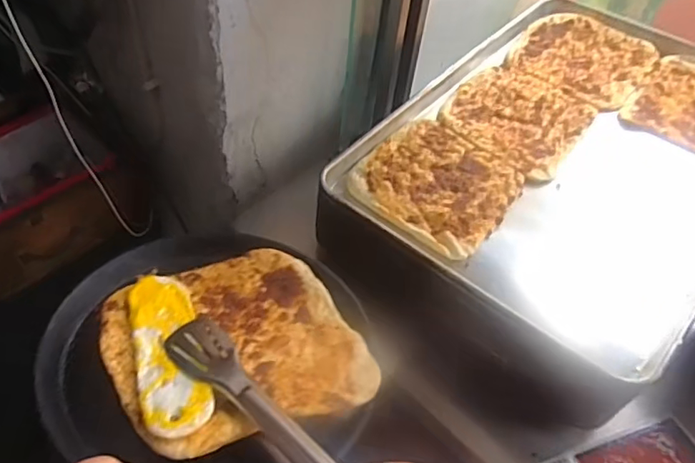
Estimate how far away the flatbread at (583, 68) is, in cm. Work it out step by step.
Endpoints: (523, 32), (635, 88)
Physical size ≈ 19.0 cm
Size in the image = √((635 − 523)² + (88 − 32)²) = 125 px
Focal length ≈ 550 px
Depth = focal length × physical size / size in the image = 550 × 19.0 / 125 = 83.6 cm
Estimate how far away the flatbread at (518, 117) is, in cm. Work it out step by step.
Endpoints: (459, 85), (565, 158)
Physical size ≈ 17.8 cm
Size in the image = √((565 − 459)² + (158 − 85)²) = 129 px
Depth = focal length × physical size / size in the image = 550 × 17.8 / 129 = 75.9 cm
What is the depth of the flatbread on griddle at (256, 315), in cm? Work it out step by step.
Endpoints: (118, 399), (361, 334)
Physical size ≈ 19.9 cm
Size in the image = √((361 − 118)² + (399 − 334)²) = 252 px
Depth = focal length × physical size / size in the image = 550 × 19.9 / 252 = 43.4 cm
